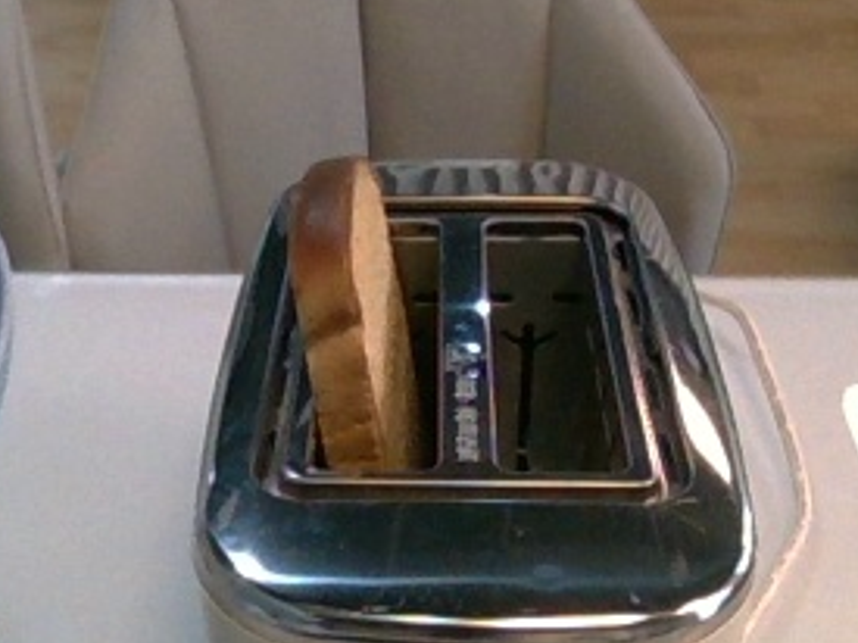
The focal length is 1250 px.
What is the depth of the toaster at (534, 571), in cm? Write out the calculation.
Physical span: about 14.2 cm
Opposite edges: (198, 571), (750, 571)
Apparent span = 750 - 198 = 552 px
Distance from the camera = focal length * physical span / apparent span = 1250 * 14.2 / 552 = 32.2 cm
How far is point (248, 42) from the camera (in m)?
0.93
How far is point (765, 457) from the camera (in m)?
0.63
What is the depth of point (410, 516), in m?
0.33
